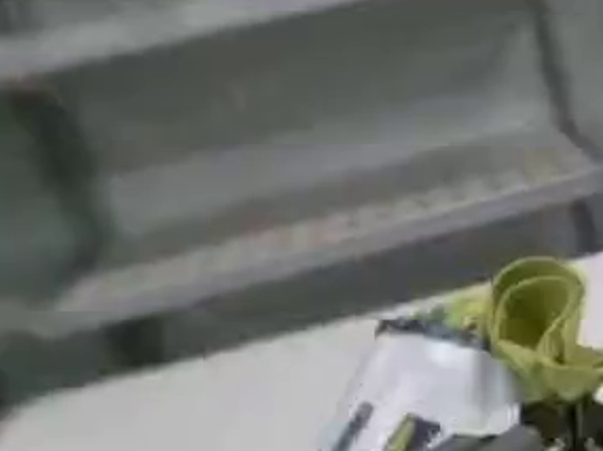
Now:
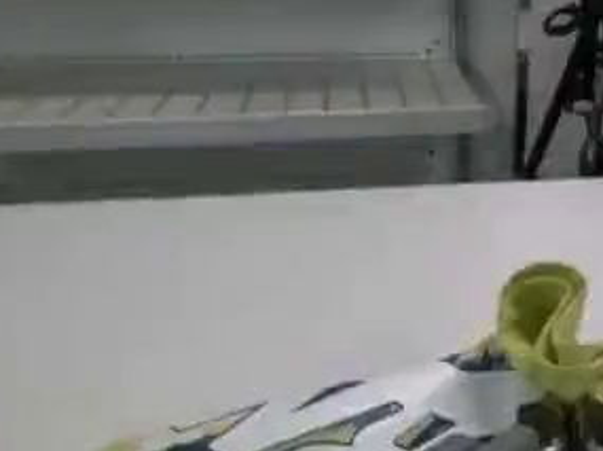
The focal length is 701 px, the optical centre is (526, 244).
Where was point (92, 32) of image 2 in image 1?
[243, 177]
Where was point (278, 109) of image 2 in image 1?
[418, 209]
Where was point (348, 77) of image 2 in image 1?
[471, 167]
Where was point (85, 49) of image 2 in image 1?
[240, 193]
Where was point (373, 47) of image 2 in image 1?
[482, 133]
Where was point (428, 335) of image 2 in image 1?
out of view
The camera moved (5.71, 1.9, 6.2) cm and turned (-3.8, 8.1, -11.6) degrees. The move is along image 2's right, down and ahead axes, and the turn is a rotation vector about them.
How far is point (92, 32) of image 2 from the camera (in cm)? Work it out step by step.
In image 1: (243, 177)
Lens distortion: too large to triangulate
Depth by eye ~ 119.5 cm
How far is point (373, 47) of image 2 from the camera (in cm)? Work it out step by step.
In image 1: (482, 133)
Lens distortion: small
Corrected for the turn = (482, 133) rotated by (3.8, -8.1, 11.6) degrees = (409, 66)
Shift in x = 409 - 373 = 36 px
Pixels from centre = 409 - 526 = -117 px
Depth = (focal length * move right - pixels from centre * move ahead) / shift = (701 * 5.71 - (-117) * 6.2) / 36 = (4002.71 - (-725.4)) / 36 = 4728.11 / 36 = 131.3 cm
